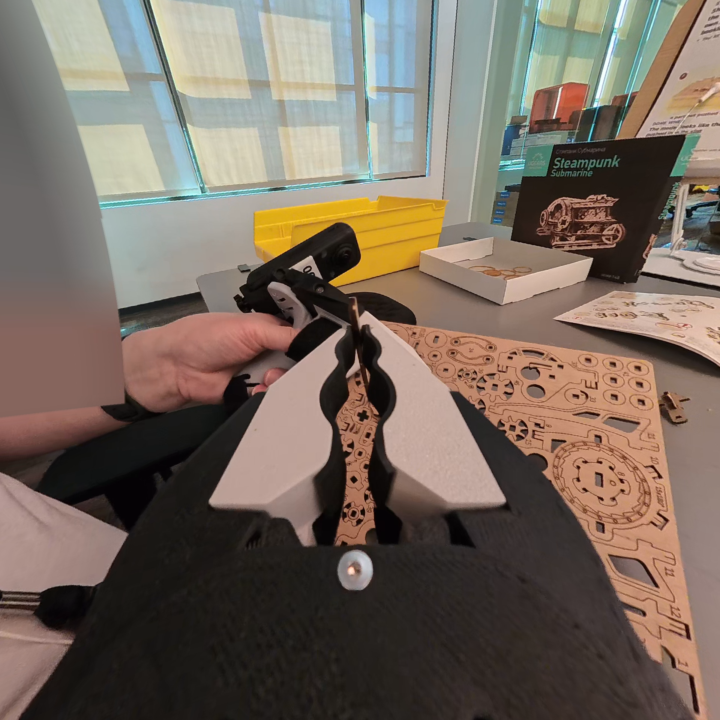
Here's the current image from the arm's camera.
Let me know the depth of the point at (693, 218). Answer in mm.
4168 mm
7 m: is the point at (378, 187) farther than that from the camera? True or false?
false
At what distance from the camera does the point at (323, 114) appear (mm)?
2543 mm
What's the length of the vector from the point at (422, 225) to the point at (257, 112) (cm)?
260.8 cm
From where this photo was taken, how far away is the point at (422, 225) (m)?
0.509 m
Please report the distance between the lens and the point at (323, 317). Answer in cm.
23.1 cm
